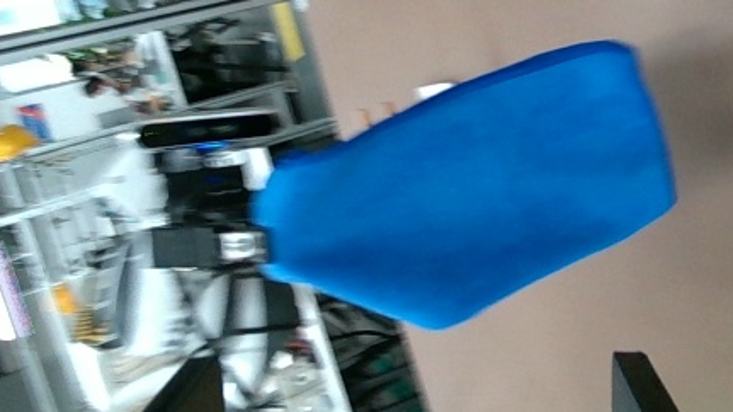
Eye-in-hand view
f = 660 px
fingertips to the towel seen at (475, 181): 0.258 m
